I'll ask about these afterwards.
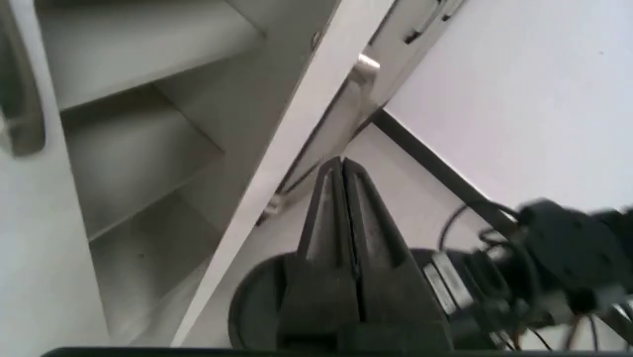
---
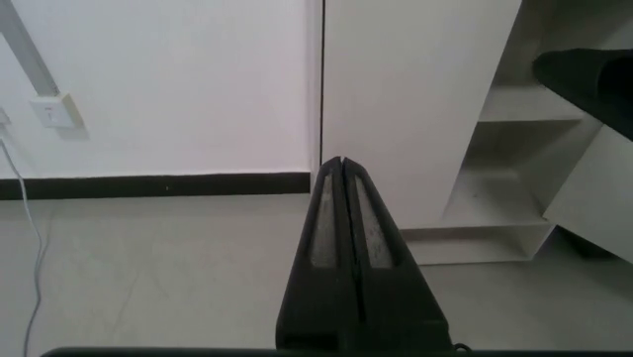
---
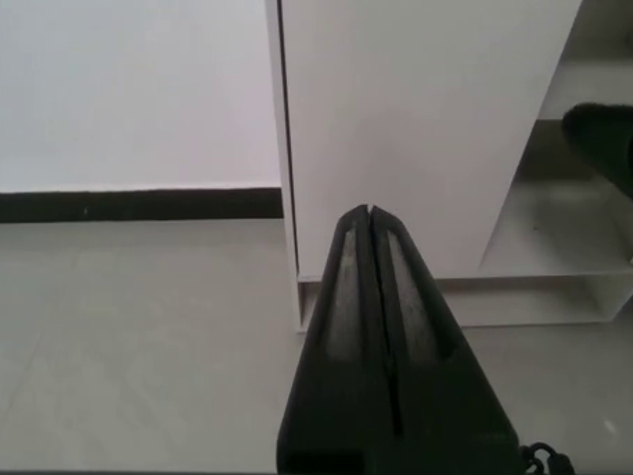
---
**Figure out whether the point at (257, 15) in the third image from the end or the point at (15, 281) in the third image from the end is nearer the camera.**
The point at (15, 281) in the third image from the end.

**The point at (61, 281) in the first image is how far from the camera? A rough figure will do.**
0.24m.

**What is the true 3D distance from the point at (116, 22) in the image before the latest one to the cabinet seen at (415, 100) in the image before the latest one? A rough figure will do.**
0.65m.

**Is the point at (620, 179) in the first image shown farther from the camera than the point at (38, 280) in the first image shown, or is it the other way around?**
The point at (620, 179) in the first image shown.

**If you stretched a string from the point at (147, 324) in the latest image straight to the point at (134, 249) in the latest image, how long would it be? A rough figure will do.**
0.17m.

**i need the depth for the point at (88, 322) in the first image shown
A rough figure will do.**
0.31m.

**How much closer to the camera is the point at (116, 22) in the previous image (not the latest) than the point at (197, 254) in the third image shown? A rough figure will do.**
0.18m.

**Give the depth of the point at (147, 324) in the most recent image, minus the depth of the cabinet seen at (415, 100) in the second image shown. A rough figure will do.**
0.26m.

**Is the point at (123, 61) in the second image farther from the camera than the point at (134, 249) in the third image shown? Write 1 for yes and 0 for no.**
0

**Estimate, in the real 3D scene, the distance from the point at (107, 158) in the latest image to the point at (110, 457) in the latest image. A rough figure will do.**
0.50m.

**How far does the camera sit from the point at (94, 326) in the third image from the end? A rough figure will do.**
0.32m.

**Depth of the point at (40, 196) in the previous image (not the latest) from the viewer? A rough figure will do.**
0.91m.

